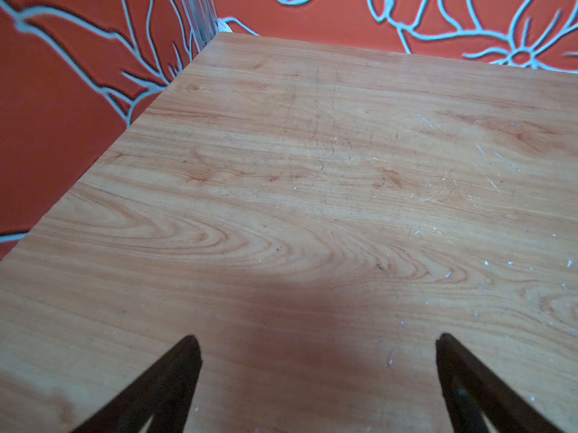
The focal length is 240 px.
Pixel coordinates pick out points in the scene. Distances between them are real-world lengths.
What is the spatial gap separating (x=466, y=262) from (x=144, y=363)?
23.1 centimetres

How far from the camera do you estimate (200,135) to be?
0.902 feet

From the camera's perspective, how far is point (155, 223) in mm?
218

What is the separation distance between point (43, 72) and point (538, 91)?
0.561 metres

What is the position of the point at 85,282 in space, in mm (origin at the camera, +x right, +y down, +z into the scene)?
(-146, 45, 197)

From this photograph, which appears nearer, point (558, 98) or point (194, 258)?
point (194, 258)

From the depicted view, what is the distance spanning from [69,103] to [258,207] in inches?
9.52

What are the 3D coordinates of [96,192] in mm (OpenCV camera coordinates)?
(-173, -21, 242)

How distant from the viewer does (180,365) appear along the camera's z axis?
8.9 cm

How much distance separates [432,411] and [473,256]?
107 millimetres

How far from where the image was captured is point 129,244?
0.210 meters

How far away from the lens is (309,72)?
13.01 inches

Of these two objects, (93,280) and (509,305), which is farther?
(93,280)

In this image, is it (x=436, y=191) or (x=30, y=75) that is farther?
(x=30, y=75)

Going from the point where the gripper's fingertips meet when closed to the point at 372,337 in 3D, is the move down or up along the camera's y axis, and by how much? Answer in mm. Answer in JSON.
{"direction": "down", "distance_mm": 26}

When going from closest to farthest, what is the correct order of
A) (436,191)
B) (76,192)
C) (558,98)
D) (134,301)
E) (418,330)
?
(418,330) < (134,301) < (436,191) < (76,192) < (558,98)

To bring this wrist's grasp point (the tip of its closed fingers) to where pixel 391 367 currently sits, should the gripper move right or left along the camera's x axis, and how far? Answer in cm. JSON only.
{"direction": "right", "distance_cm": 5.3}

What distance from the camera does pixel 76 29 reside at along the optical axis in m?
0.277

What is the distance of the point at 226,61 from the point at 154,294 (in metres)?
0.313

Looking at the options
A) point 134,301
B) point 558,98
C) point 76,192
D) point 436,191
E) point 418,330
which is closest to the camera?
point 418,330

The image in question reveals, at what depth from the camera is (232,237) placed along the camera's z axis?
0.205 meters

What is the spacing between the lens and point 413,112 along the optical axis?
27.1cm

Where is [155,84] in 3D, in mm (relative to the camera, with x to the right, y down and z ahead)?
(-196, -185, 381)

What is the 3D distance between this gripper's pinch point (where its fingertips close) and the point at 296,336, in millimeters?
71

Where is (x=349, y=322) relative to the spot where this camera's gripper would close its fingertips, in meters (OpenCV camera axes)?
(0.032, 0.019, 0.067)

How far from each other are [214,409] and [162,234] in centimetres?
12.6

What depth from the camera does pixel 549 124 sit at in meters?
0.244
